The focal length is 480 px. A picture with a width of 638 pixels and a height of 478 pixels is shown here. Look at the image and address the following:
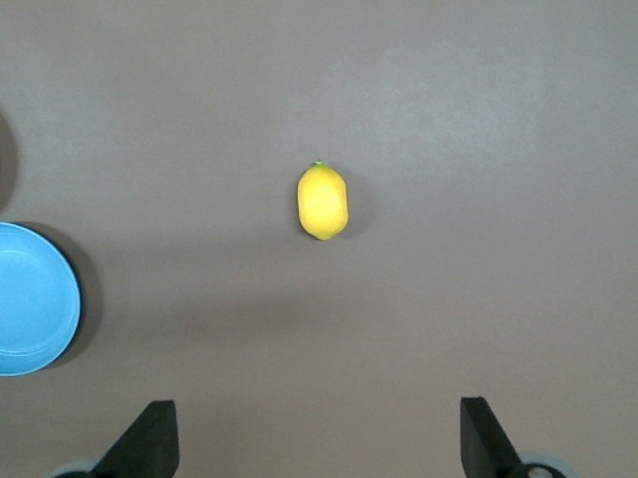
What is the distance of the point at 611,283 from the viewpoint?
587 millimetres

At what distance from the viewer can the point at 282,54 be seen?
1.904ft

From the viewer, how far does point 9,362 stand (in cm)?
64.8

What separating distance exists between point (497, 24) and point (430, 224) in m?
0.25

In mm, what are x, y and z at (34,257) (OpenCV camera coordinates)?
(-358, 22, 630)

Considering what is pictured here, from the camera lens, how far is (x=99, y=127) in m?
0.61

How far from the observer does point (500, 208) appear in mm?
586

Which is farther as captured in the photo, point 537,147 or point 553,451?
point 553,451

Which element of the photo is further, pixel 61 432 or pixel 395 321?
pixel 61 432

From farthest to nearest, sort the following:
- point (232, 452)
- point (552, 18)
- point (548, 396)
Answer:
1. point (232, 452)
2. point (548, 396)
3. point (552, 18)

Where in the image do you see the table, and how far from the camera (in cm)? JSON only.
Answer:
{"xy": [320, 417], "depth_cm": 64.2}

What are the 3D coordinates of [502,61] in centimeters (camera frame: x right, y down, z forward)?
(22.1, -21.4, 56.1)

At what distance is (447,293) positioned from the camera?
1.986 ft

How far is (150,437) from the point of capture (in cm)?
13.3

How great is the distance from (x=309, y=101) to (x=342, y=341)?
0.31 metres

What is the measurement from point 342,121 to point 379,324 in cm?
26.0

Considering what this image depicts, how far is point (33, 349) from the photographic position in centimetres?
64.7

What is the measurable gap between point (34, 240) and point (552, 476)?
660mm
